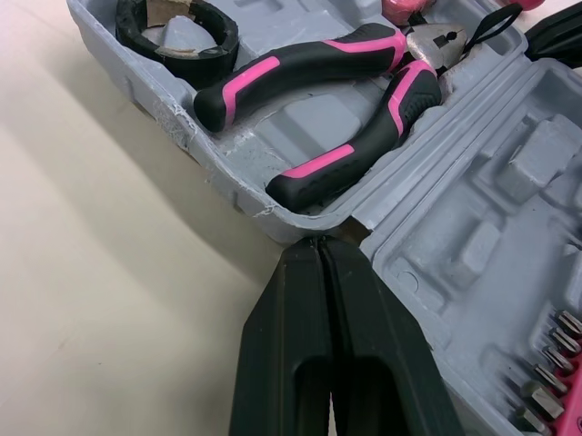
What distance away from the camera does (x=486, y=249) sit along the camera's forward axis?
0.398ft

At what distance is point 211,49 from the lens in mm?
126

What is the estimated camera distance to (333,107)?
144 mm

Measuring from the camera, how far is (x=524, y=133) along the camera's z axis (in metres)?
0.162

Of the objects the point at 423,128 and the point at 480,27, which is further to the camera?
the point at 480,27

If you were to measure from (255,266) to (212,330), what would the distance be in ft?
0.075

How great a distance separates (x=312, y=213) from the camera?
11.5 cm

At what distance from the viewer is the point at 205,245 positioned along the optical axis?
0.360ft

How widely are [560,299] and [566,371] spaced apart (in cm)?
2.6

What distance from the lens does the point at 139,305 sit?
0.317 feet

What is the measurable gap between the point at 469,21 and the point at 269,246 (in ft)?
0.616

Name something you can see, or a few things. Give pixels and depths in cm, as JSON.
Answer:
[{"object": "tool case", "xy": [492, 182], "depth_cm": 14.0}, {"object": "pliers", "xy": [300, 65], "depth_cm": 12.8}]

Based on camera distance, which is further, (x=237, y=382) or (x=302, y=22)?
(x=302, y=22)

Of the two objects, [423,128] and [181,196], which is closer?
[181,196]

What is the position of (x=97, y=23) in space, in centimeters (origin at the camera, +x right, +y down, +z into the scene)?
(-5.9, -6.2, 11.1)

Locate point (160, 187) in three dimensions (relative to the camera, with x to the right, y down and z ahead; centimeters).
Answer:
(-4.1, -1.0, 11.6)

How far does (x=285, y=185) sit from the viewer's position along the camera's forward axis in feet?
0.346

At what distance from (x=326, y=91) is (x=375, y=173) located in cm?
5.0
